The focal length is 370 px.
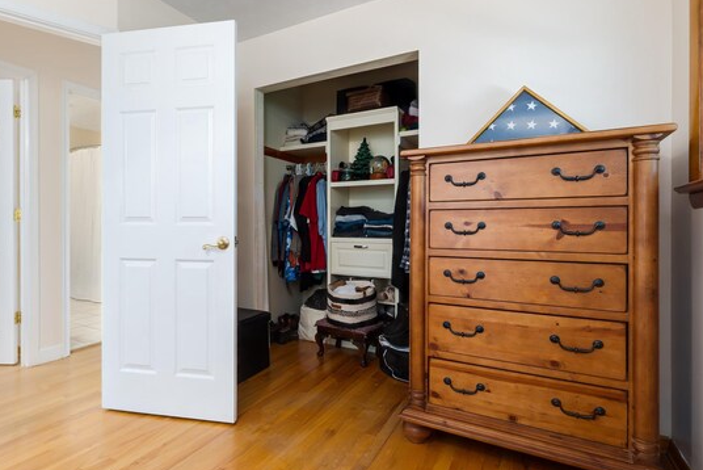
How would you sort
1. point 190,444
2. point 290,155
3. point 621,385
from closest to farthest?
1. point 621,385
2. point 190,444
3. point 290,155

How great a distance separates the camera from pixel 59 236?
2.74m

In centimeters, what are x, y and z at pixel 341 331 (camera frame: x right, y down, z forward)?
(-8, 72, 276)

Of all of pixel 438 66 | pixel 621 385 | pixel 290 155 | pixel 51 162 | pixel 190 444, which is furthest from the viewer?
pixel 290 155

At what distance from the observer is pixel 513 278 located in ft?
5.03

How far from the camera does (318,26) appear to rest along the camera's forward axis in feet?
8.78

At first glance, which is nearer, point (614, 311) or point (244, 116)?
point (614, 311)

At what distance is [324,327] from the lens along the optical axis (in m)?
2.83

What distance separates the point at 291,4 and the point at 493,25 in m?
1.30

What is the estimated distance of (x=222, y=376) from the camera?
1.82m

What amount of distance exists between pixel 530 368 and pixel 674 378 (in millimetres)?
747

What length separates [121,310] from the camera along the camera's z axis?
192 cm

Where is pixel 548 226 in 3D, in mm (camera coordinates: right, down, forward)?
(752, -31, 1481)

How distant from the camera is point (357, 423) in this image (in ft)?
6.17

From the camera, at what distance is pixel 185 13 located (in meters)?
2.62

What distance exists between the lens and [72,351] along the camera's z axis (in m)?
2.86

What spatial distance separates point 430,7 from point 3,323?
3597mm

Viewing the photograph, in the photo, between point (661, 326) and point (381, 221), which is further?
point (381, 221)

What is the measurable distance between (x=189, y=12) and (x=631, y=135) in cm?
275

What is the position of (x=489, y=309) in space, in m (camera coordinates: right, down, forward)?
(0.57, 0.31, 1.57)

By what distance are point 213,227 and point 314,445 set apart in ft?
3.74

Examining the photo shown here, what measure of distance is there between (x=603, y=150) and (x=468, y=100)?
0.93 metres

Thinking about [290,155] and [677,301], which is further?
[290,155]
